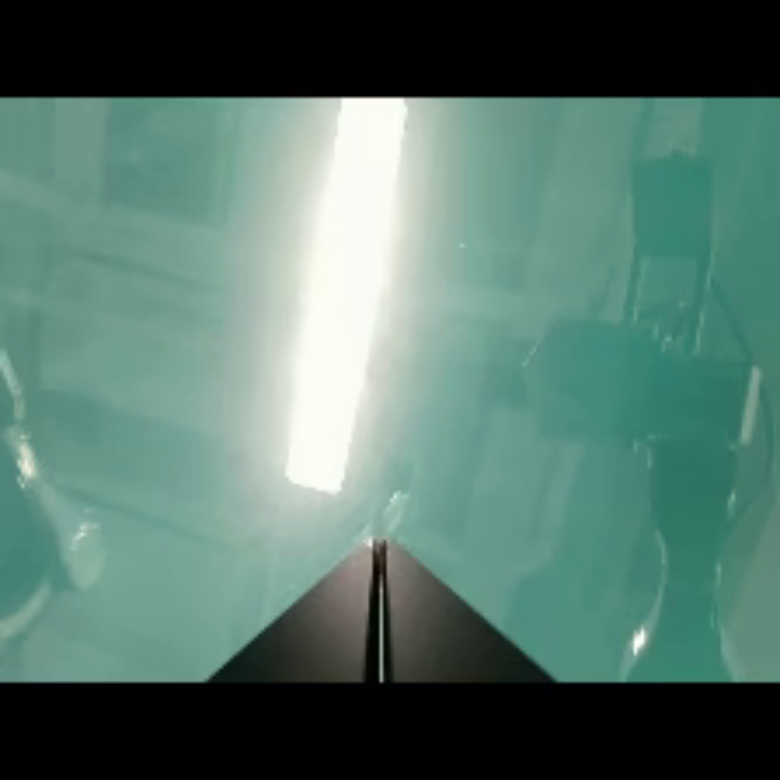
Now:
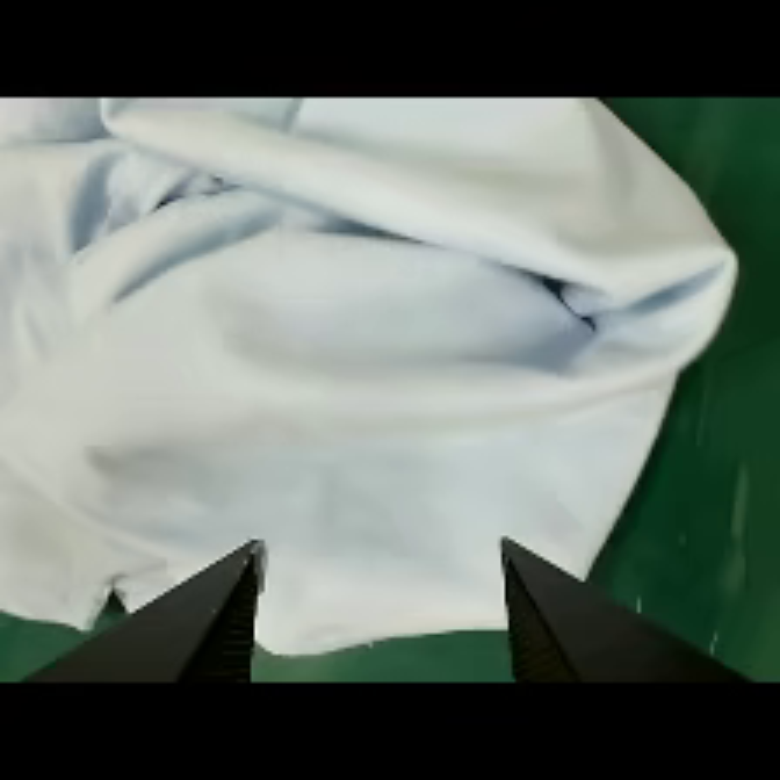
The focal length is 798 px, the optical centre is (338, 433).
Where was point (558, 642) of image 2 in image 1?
on the gripper
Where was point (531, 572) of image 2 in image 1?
on the gripper
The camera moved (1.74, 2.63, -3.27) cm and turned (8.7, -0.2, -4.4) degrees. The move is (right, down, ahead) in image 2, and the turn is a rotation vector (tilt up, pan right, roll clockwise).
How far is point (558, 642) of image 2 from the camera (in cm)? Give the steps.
Match in image 1: it moves with the camera, so can't triangulate
Depth by eye ≈ 12.6 cm
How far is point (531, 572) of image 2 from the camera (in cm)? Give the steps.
Match in image 1: it moves with the camera, so can't triangulate
Depth by eye ≈ 14.5 cm
